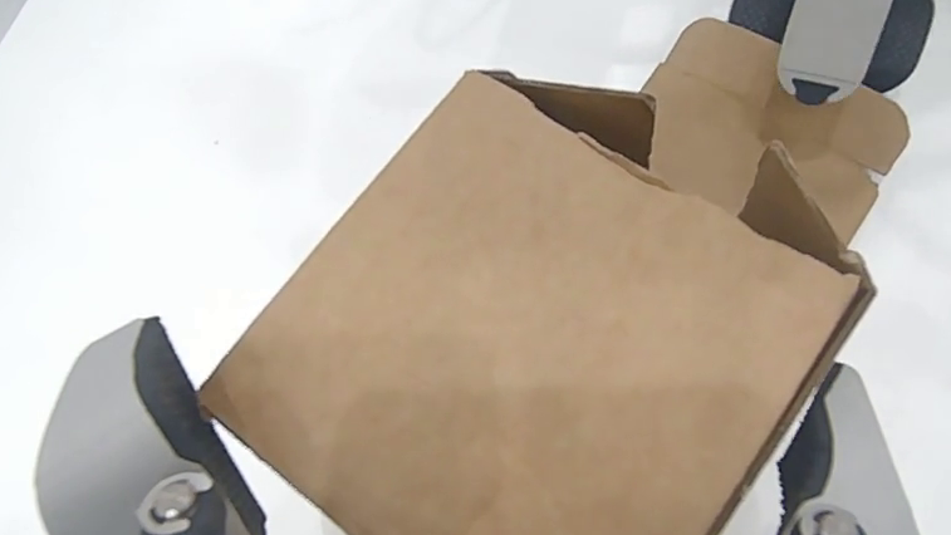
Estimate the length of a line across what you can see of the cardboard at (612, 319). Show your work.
Actual size ≈ 8.1 cm
Opposite edges: (400, 152), (773, 445)
Apparent size = √((773 − 400)² + (445 − 152)²) = 474 px
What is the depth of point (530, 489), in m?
0.087
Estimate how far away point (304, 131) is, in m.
0.217
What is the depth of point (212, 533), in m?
0.078
